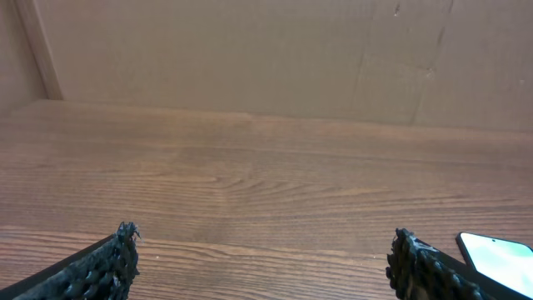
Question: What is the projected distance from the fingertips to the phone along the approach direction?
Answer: 5.6 in.

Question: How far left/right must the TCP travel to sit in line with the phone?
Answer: Right by 10.1 in.

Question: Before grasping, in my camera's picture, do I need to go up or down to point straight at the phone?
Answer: Down.

